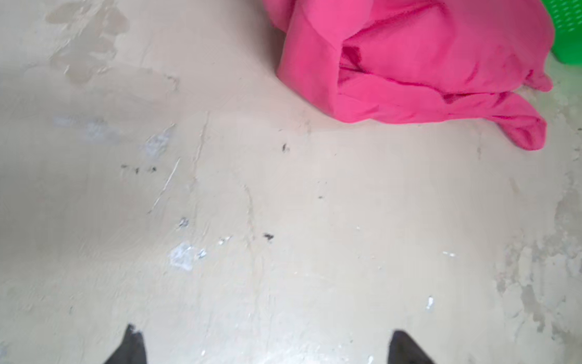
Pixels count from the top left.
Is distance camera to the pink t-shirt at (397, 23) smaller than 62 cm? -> yes
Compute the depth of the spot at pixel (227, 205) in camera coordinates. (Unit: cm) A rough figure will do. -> 25 cm
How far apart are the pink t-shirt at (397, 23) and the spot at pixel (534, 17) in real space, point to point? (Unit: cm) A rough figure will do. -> 25 cm
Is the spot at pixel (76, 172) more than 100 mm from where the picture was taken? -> yes
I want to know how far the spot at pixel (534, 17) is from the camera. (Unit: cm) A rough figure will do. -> 43 cm
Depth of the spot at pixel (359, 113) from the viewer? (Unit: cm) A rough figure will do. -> 31 cm
